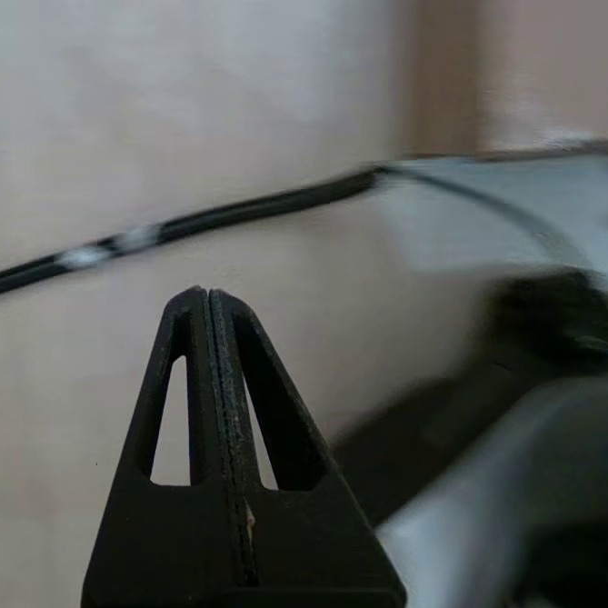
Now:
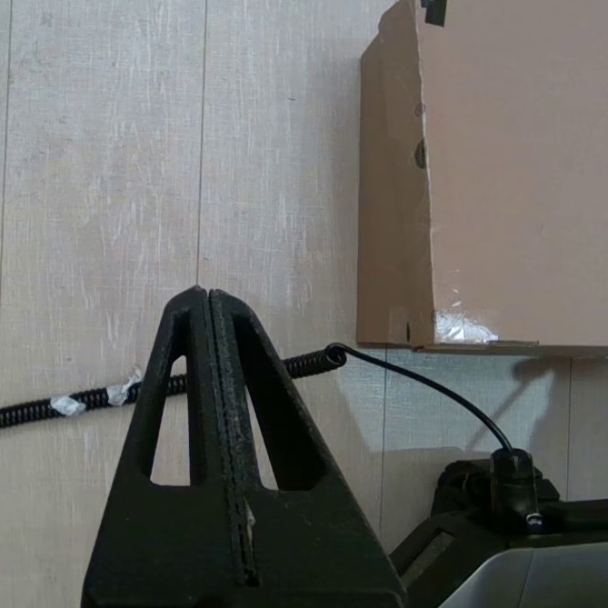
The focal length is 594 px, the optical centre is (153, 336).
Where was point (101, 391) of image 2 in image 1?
[122, 235]
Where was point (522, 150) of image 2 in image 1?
out of view
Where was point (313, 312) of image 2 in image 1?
[351, 122]
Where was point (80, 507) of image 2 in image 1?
[114, 354]
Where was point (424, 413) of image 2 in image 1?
[477, 228]
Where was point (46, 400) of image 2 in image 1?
[66, 250]
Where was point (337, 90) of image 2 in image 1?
out of view
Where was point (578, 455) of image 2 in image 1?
out of view
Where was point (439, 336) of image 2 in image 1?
[500, 142]
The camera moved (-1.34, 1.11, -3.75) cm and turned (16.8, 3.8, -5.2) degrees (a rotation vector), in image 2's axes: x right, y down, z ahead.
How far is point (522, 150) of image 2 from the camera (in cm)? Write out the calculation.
Match in image 1: out of view, so can't triangulate
Depth ~ 49.6 cm
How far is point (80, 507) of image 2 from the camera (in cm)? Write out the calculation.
Match in image 1: (114, 354)
Lens distortion: small
Corrected for the turn = (114, 354) rotated by (-16.8, -3.8, 5.2) degrees = (61, 530)
Parallax in y = 530 - 507 = 23 px
Pixels from centre = 530 - 336 = 194 px
Depth = (focal length * move down - pixels from centre * move ahead) / parallax = (594 * 1.11 - 194 * (-3.75)) / 23 = (659.34 - (-727.5)) / 23 = 1386.84 / 23 = 60.3 cm
